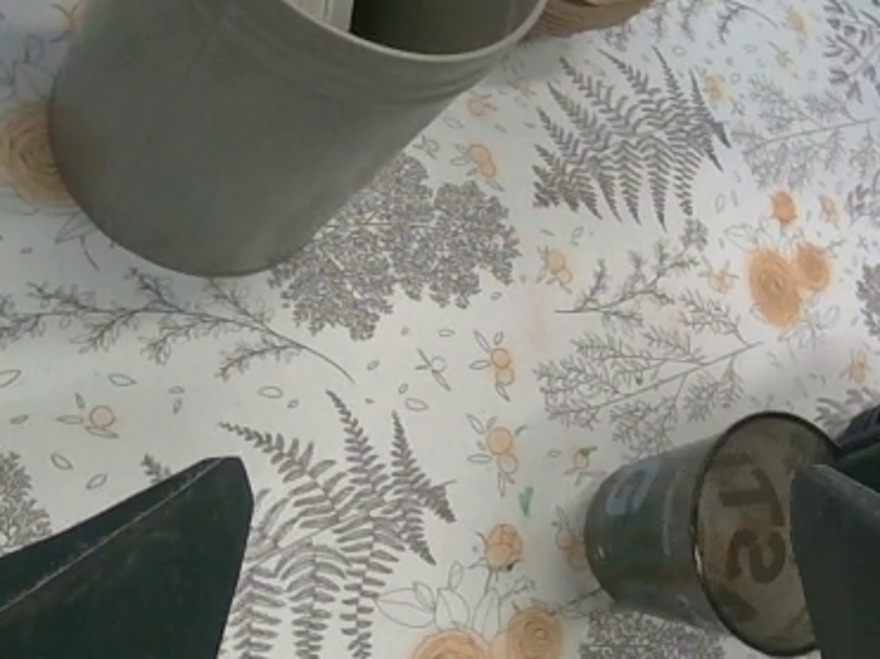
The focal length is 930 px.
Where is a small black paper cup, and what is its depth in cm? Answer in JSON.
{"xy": [689, 525], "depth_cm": 32.0}
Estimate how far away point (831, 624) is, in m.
0.130
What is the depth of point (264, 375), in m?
0.342
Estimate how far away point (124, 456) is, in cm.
30.8
